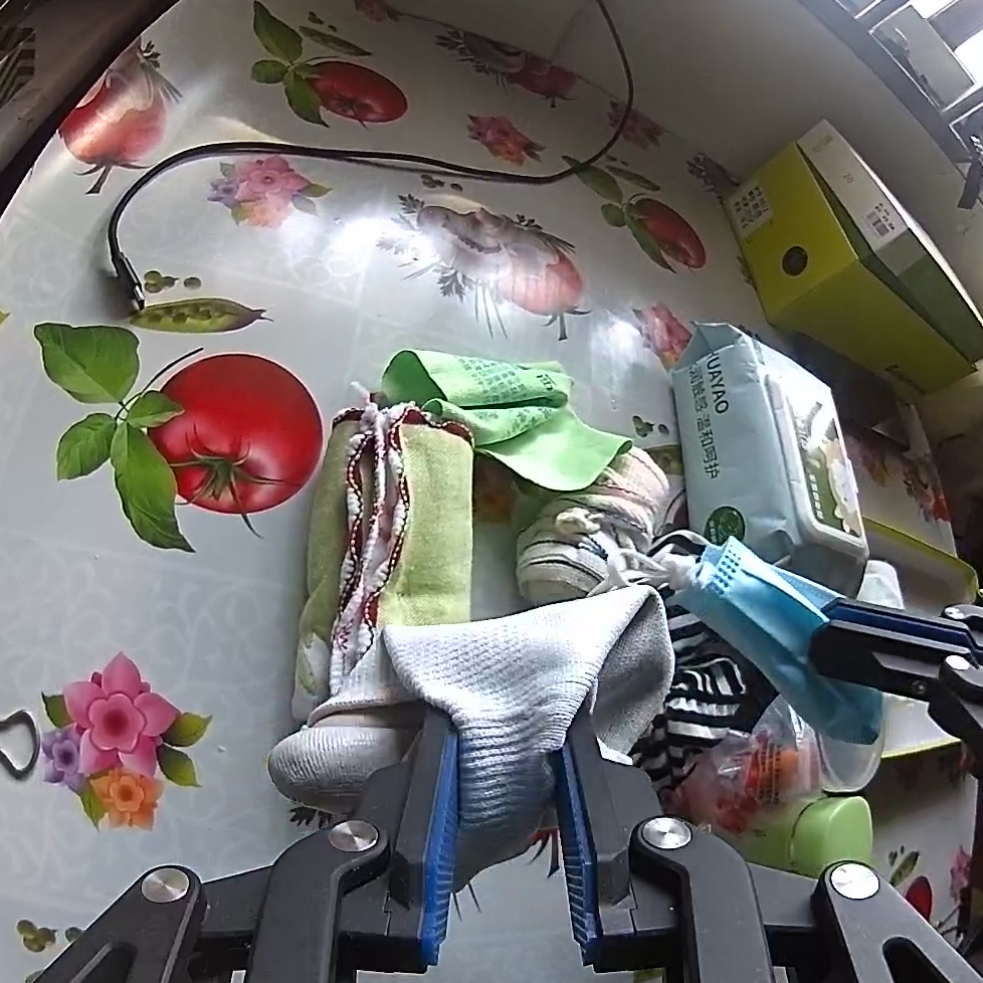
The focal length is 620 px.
Would moving the wet-wipe pack rightward in the camera view bring it horizontally closer to the sock located at 563,553?
[A] no [B] yes
A

For someone standing across from the camera and looking straight back at it, is the sock located at 563,553 to the right or left of the wet-wipe pack?
[A] right [B] left
A

